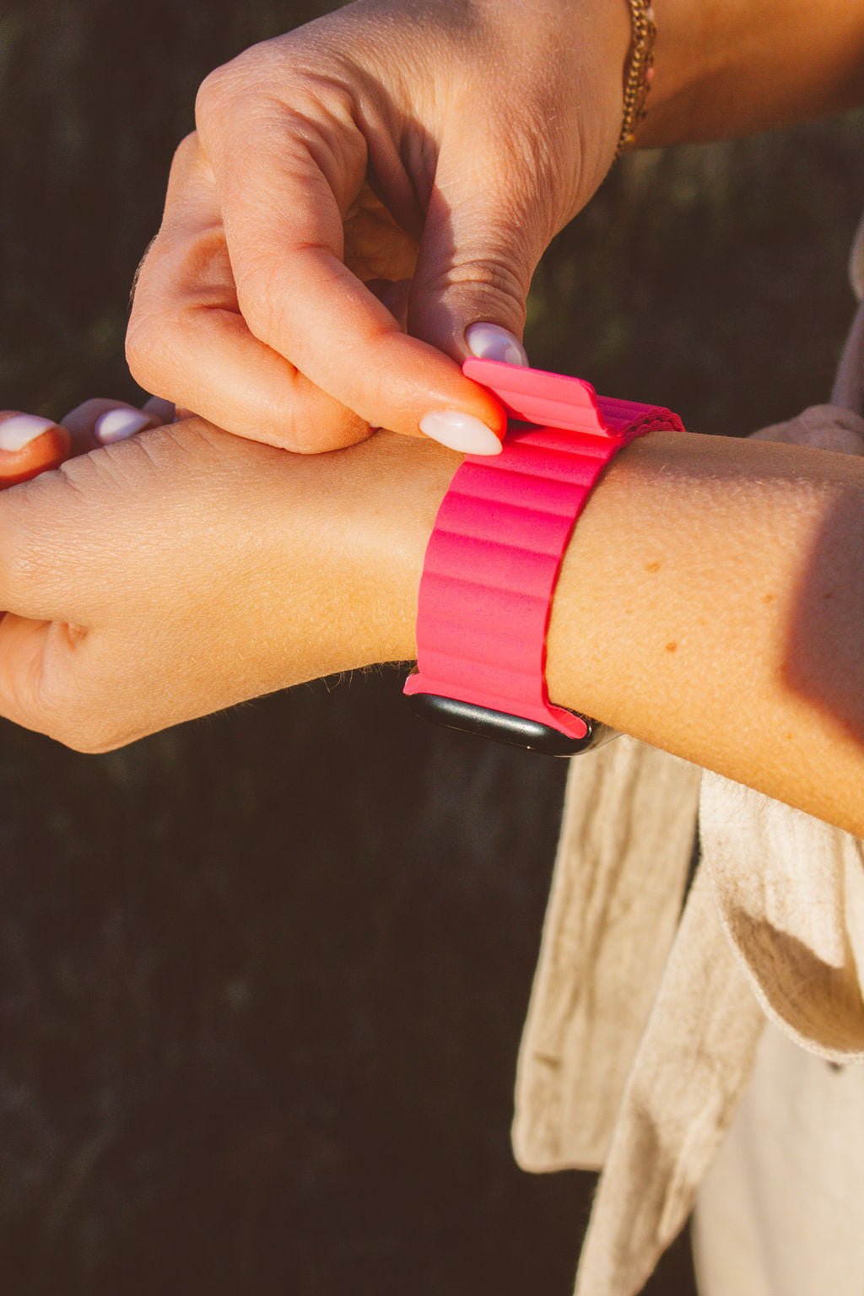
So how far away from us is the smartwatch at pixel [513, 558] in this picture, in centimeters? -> around 26.7cm
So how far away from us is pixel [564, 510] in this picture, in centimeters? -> around 27.1cm
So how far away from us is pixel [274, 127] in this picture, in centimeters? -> around 29.7cm
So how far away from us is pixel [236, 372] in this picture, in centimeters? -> around 30.0cm
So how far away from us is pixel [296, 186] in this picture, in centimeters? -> around 28.9cm
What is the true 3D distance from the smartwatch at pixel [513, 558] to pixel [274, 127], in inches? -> around 4.2in
